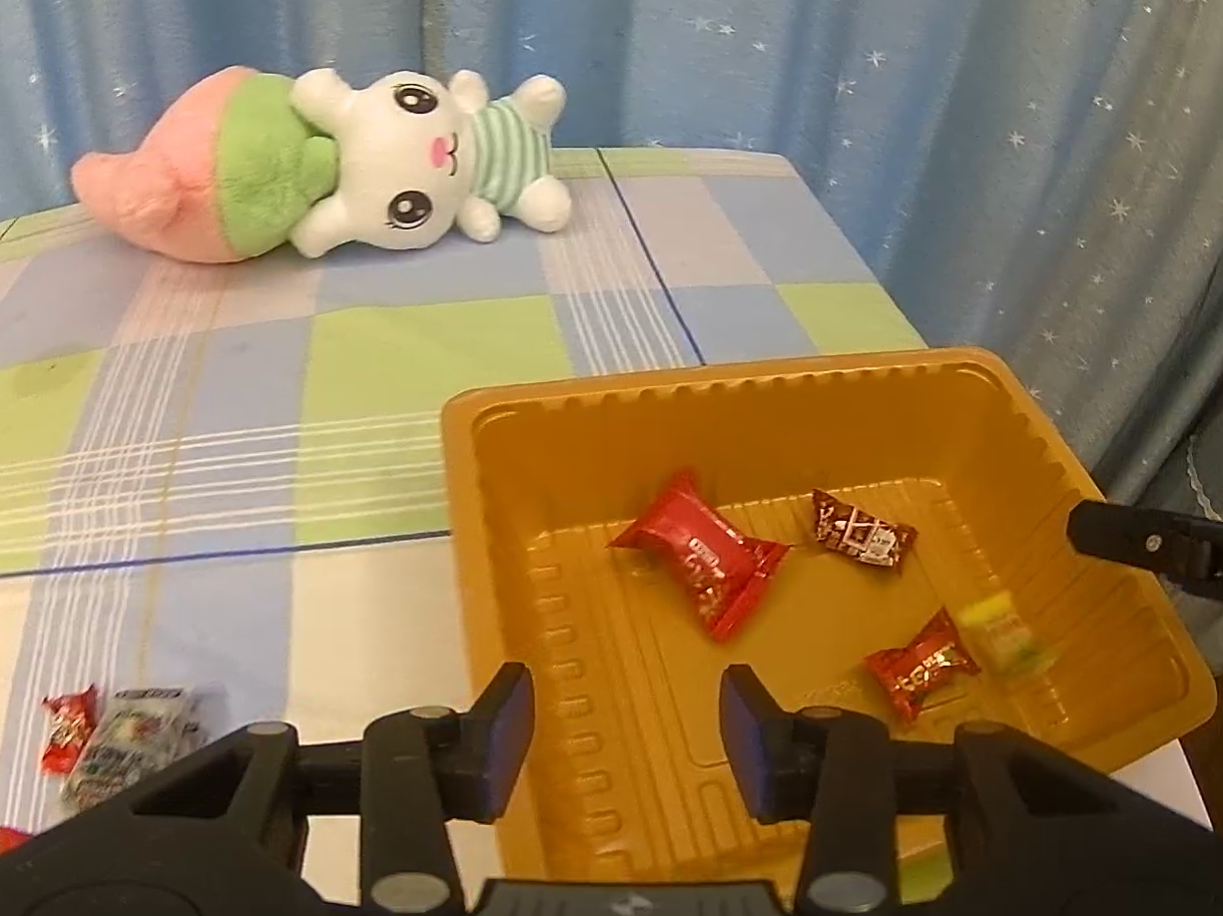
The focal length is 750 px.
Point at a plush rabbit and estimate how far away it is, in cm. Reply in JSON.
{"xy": [429, 158], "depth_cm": 43.0}
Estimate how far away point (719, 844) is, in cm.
24.9
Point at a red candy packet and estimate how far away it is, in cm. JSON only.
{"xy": [75, 720], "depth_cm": 23.1}
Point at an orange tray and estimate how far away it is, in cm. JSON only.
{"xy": [934, 441], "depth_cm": 36.4}
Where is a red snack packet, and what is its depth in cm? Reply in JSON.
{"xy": [724, 567], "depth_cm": 30.0}
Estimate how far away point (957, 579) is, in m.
0.336
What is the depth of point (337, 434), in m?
0.362
